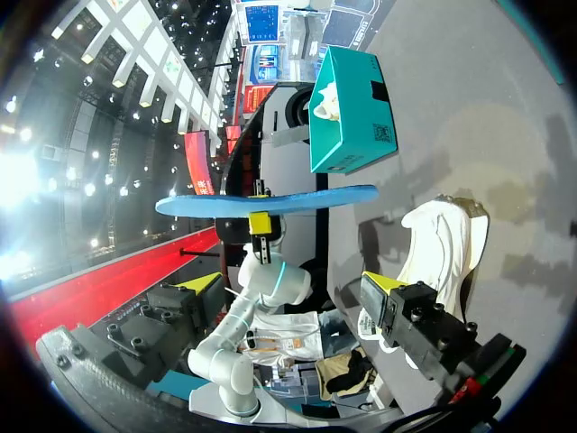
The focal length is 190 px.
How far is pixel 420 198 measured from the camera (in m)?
0.312

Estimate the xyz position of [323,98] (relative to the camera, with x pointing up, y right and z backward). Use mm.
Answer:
(416, 116, -641)

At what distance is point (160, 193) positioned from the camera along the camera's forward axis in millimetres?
5007

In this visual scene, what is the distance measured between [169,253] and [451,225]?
664.8 cm

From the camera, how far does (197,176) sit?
571.9cm

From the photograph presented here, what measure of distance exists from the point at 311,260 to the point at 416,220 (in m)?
2.705

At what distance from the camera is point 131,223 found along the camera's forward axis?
3962 millimetres

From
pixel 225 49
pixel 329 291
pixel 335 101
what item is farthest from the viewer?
pixel 225 49

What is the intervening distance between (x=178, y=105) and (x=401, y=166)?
24.834ft

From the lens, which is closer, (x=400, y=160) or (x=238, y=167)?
(x=400, y=160)

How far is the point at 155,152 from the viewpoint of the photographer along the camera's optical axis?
185.94 inches

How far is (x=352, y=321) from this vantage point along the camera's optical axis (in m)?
0.608

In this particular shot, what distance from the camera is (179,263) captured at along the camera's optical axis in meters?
5.559

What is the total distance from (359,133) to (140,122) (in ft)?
21.453

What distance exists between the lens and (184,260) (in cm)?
572.1

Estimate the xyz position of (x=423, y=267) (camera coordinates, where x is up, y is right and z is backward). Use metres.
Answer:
(-0.078, 0.171, -0.199)

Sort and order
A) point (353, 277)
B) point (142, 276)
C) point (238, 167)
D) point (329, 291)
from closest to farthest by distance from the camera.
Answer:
point (353, 277)
point (329, 291)
point (238, 167)
point (142, 276)

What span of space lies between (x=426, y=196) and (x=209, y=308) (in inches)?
14.42

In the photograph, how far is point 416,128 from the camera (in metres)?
0.297

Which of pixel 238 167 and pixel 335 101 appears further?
pixel 238 167

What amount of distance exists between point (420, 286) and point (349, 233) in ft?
2.187

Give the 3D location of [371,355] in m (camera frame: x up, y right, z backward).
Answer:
(-0.453, 0.242, -0.418)

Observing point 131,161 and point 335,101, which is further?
point 131,161
